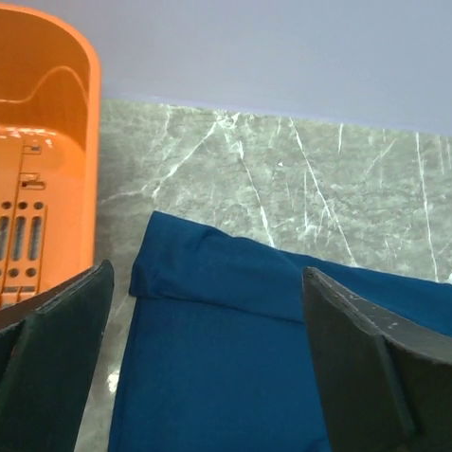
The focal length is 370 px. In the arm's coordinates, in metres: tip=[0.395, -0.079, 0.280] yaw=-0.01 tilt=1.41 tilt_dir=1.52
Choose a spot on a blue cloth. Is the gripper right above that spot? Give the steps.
Blue cloth: at (217, 381)
Spot straight below the gripper: (153, 374)
Gap right in the image ~ 0.065 m
Gap up in the image ~ -0.003 m
Image right, in the arm's axes = (cos(yaw), sin(yaw)) = (cos(-0.01), sin(-0.01)) = (1.000, -0.010)
Image up, in the arm's axes = (-sin(yaw), cos(yaw)) = (0.010, 1.000)
Move = gap right * image right + gap up * image up = 0.065 * (1.000, -0.010) + (-0.003) * (0.010, 1.000) = (0.065, -0.004) m
Goal = tip + move = (0.395, -0.079) + (0.065, -0.004) = (0.460, -0.083) m
Distance to move = sqrt(0.065**2 + (-0.004)**2) = 0.065 m
Lined up (within 0.02 m)? 0.065 >= 0.02, so no
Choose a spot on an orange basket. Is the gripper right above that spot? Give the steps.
Orange basket: at (10, 76)
Spot straight below the gripper: (153, 374)
Gap right in the image ~ -0.183 m
Gap up in the image ~ 0.266 m
Image right, in the arm's axes = (cos(yaw), sin(yaw)) = (cos(-0.01), sin(-0.01)) = (1.000, -0.010)
Image up, in the arm's axes = (-sin(yaw), cos(yaw)) = (0.010, 1.000)
Move = gap right * image right + gap up * image up = -0.183 * (1.000, -0.010) + 0.266 * (0.010, 1.000) = (-0.180, 0.268) m
Goal = tip + move = (0.395, -0.079) + (-0.180, 0.268) = (0.215, 0.189) m
Distance to move = sqrt((-0.180)**2 + 0.268**2) = 0.323 m
Lined up (within 0.02 m)? 0.323 >= 0.02, so no
